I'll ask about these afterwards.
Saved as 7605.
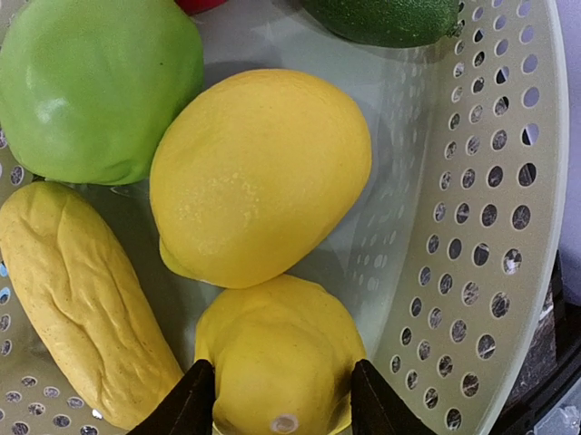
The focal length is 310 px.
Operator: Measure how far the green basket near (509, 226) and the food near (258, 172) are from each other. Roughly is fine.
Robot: I get 0.08 m.
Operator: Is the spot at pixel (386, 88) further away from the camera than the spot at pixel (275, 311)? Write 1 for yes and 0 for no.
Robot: 1
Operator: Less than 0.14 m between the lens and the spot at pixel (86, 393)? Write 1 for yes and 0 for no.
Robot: 1
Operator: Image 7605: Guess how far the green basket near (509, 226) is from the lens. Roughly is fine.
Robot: Maybe 0.09 m.
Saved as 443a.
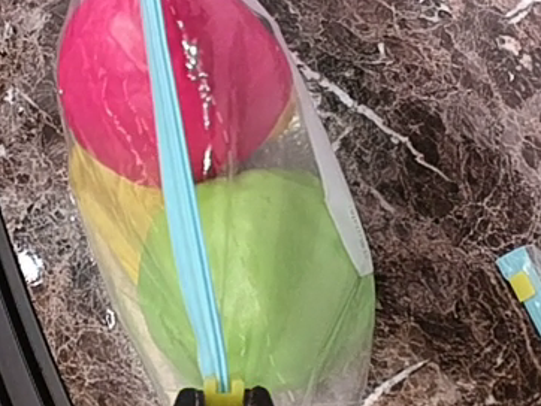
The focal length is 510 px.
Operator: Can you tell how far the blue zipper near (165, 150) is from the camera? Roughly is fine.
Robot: Approximately 0.10 m.
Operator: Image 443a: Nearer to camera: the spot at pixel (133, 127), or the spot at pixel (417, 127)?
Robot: Closer: the spot at pixel (133, 127)
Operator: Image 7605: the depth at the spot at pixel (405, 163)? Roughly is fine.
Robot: It's 0.15 m away.
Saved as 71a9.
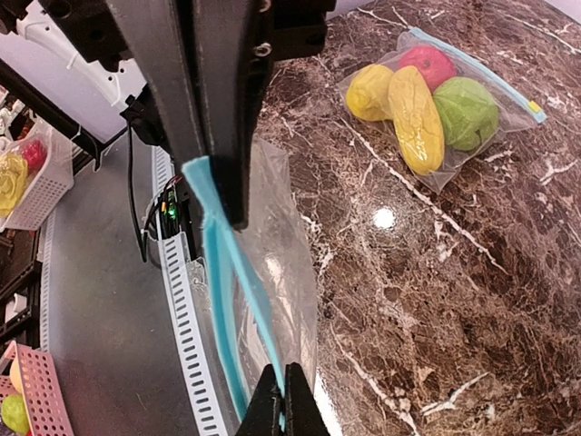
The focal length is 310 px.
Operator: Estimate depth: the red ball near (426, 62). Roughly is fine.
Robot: 0.30 m from the camera.
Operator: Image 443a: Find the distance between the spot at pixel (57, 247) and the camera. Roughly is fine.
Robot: 0.29 m from the camera.
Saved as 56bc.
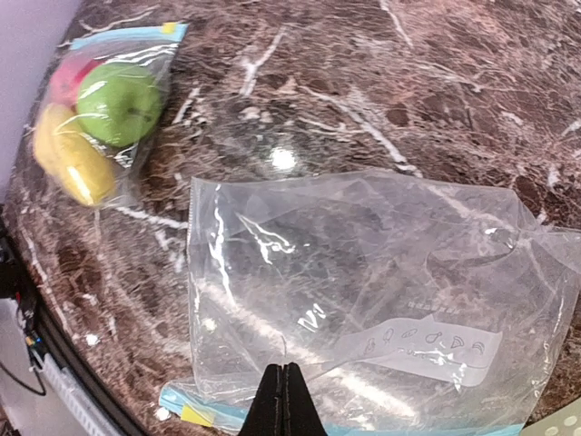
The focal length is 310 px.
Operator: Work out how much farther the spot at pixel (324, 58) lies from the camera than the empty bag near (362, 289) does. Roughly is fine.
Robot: 0.03 m more distance.
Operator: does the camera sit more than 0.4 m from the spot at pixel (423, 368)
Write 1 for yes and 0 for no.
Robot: 0
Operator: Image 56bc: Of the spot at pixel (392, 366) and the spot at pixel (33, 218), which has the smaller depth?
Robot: The closer one is the spot at pixel (392, 366).
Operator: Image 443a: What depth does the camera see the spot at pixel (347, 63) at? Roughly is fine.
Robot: Roughly 0.29 m.
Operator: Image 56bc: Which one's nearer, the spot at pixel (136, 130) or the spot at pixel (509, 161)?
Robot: The spot at pixel (509, 161) is closest.
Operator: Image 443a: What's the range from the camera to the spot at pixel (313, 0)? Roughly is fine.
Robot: I'd estimate 0.31 m.
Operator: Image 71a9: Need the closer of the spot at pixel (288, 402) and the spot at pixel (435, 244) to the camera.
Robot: That's the spot at pixel (288, 402).
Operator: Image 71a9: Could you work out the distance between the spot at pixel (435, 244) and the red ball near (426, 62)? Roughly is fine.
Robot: Straight line: 0.20 m.
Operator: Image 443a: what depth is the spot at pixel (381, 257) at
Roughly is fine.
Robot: Maybe 0.26 m.
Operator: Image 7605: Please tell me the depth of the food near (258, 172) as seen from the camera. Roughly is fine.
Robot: 0.08 m or so.
